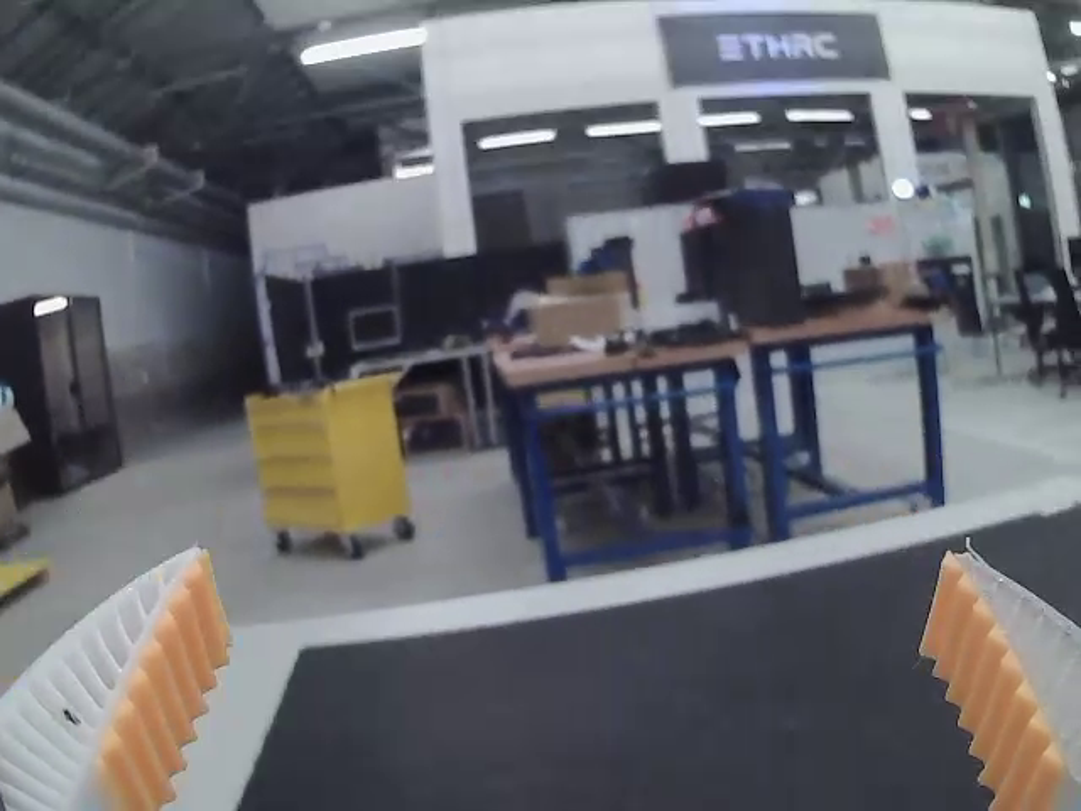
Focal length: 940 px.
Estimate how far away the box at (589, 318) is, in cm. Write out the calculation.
True span: about 42.1 cm
Edges: (530, 325), (626, 315)
Span in the image = sqrt((626 - 530)^2 + (325 - 315)^2) = 97 px
Depth = focal length * true span / span in the image = 940 * 42.1 / 97 = 408.0 cm
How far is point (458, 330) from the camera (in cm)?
786.8
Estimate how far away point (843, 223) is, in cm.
758.9
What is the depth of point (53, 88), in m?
6.806
